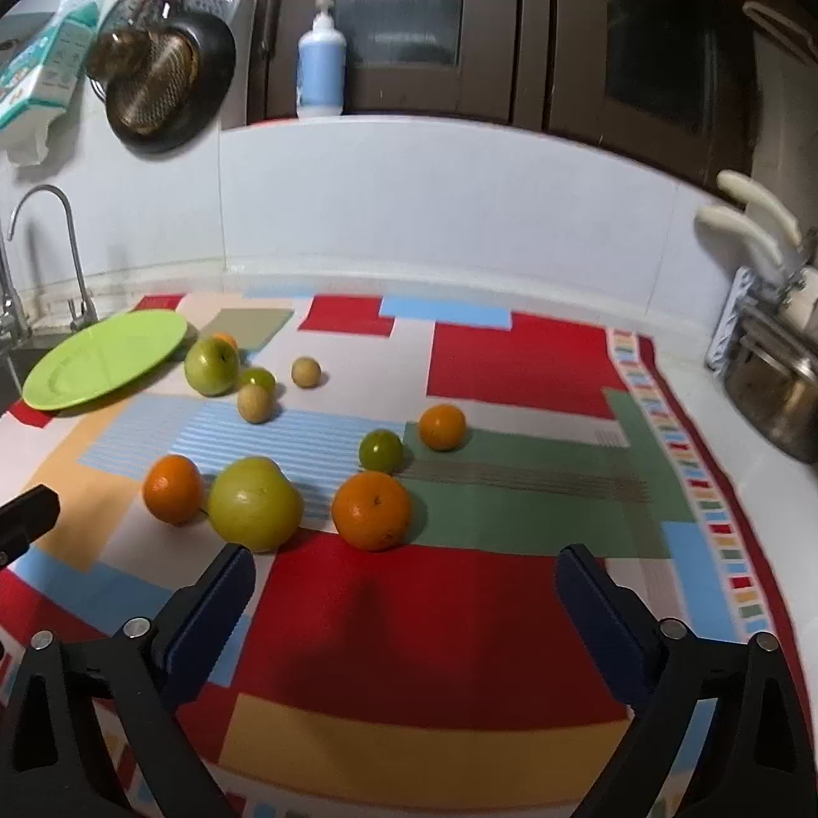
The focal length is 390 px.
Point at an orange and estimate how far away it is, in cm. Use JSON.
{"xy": [372, 509], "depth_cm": 18.8}
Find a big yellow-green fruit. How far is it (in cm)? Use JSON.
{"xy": [253, 506], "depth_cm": 17.3}
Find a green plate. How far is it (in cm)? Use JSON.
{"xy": [110, 353], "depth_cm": 35.8}
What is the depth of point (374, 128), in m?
0.346
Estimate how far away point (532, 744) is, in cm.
12.2
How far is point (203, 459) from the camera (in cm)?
24.8
